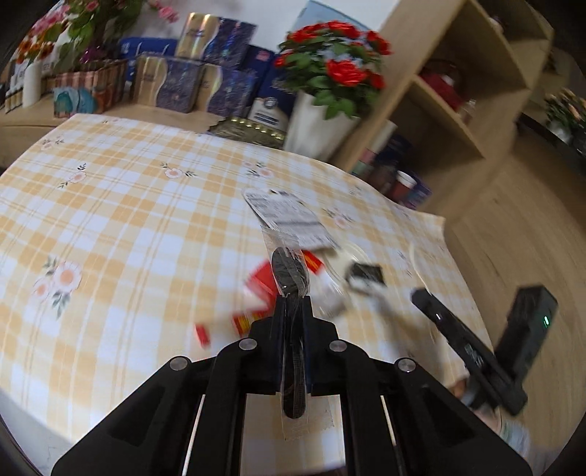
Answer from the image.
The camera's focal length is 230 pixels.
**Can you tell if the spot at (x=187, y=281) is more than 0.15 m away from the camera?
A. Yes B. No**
A

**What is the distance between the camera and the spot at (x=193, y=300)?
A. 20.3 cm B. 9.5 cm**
A

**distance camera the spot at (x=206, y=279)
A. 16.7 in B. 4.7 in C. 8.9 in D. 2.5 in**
C

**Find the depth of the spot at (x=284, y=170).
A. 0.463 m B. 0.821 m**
A

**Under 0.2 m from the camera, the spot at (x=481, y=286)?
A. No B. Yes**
A

